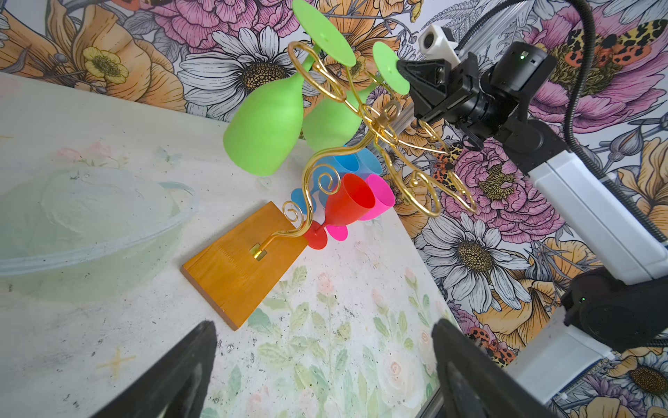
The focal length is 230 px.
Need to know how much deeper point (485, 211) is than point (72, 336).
48.4 cm
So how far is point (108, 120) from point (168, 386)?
51.7 cm
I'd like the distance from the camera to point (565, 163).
32.3 cm
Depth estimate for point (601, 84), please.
57.0 cm
